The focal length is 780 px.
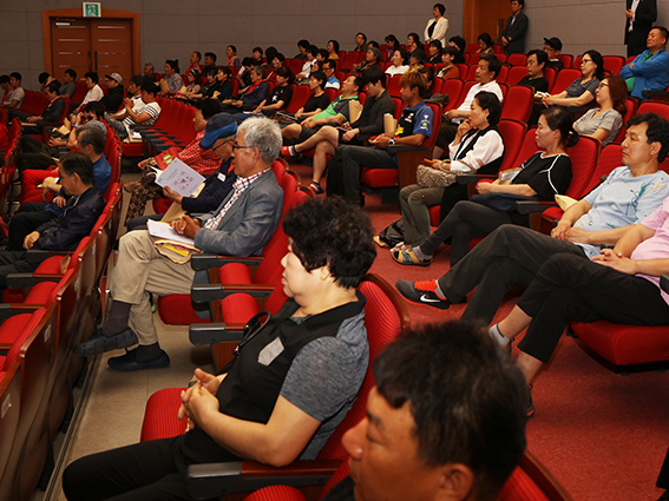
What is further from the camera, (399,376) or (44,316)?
(44,316)

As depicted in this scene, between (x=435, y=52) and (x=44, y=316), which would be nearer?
(x=44, y=316)

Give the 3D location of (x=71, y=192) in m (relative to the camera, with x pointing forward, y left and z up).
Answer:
(4.23, 1.37, 0.30)

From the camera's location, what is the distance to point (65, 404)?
9.34 ft

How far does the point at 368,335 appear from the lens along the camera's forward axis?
1.78m

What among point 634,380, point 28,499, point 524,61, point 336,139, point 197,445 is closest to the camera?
point 197,445

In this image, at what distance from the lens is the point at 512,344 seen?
3.05m

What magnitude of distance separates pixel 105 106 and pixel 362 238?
27.9 ft

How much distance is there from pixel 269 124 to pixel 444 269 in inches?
59.1

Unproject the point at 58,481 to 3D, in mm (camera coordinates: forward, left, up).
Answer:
(2590, 870, -732)

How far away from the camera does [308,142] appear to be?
6.60m

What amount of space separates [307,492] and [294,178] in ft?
6.46

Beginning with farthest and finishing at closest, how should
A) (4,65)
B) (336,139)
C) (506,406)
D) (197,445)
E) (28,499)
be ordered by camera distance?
(4,65), (336,139), (28,499), (197,445), (506,406)

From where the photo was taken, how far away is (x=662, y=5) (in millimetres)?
7991

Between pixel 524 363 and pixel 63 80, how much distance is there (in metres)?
13.9

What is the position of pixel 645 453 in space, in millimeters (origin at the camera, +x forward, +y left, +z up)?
(2441, -992, -647)

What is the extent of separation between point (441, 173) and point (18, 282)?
240 centimetres

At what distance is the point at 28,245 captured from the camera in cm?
427

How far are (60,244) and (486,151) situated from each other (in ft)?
8.13

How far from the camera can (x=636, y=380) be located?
2996 millimetres

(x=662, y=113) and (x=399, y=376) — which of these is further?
(x=662, y=113)

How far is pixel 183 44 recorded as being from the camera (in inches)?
585

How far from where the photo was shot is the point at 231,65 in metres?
14.0
